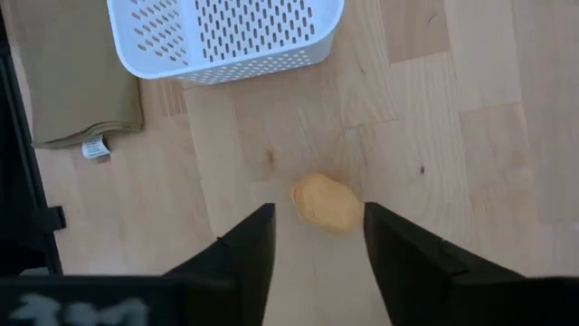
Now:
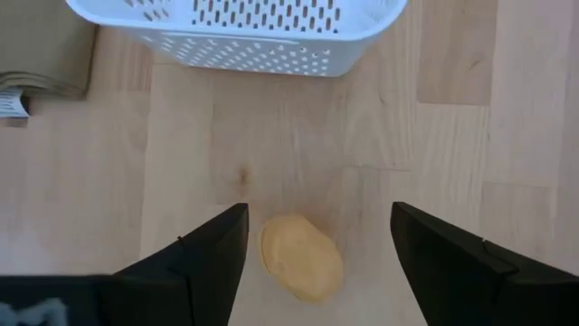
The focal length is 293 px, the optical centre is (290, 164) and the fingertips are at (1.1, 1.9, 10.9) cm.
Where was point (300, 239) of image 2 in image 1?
[322, 191]
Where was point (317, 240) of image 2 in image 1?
[335, 189]
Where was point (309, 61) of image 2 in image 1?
[294, 59]
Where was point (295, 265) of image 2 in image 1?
[322, 209]
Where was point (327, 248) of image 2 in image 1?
[345, 194]
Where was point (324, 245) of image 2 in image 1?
[342, 192]
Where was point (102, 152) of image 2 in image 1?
[166, 165]
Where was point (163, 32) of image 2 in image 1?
[190, 72]
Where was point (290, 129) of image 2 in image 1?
[296, 112]
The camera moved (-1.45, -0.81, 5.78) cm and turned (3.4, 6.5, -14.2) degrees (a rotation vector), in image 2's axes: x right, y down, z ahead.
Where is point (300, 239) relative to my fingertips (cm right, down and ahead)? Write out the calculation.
Same point in image 1: (322, 191)
Lens distortion: small
With the camera's turn undone = (322, 191) rotated by (-3.4, -6.5, 14.2) degrees = (279, 211)
Parallax in y = 211 - 239 = -28 px
Pixels from centre = 211 - 164 = 47 px
Depth = (focal length * move down - pixels from centre * move ahead) / parallax = (293 * (-0.81) - 47 * 5.78) / (-28) = (-237.33 - 271.66) / (-28) = -508.99 / (-28) = 18.2 cm
Right of the camera = (x - centre x) * depth / focal length = (300 - 290) * 18.2 / 293 = 0.6 cm
Down from the camera = (y - centre y) * depth / focal length = (239 - 164) * 18.2 / 293 = 4.7 cm
From the fingertips = (right, down, depth) - fingertips = (0.6, 4.7, 18.2) - (1.1, 1.9, 10.9) = (-0.5, 2.8, 7.3) cm
Would closing now pinch that exact spot? no
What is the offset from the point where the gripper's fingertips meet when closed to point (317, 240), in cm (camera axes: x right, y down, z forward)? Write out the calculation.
Same point in image 1: (335, 189)
Lens distortion: small
With the camera's turn undone = (335, 189) rotated by (-3.4, -6.5, 14.2) degrees = (292, 212)
Parallax in y = 212 - 240 = -28 px
Pixels from centre = 212 - 164 = 48 px
Depth = (focal length * move down - pixels from centre * move ahead) / parallax = (293 * (-0.81) - 48 * 5.78) / (-28) = (-237.33 - 277.44) / (-28) = -514.77 / (-28) = 18.4 cm
Right of the camera = (x - centre x) * depth / focal length = (317 - 290) * 18.4 / 293 = 1.7 cm
Down from the camera = (y - centre y) * depth / focal length = (240 - 164) * 18.4 / 293 = 4.8 cm
From the fingertips = (right, down, depth) - fingertips = (1.7, 4.8, 18.4) - (1.1, 1.9, 10.9) = (0.6, 2.9, 7.5) cm
Would closing now pinch that exact spot? no
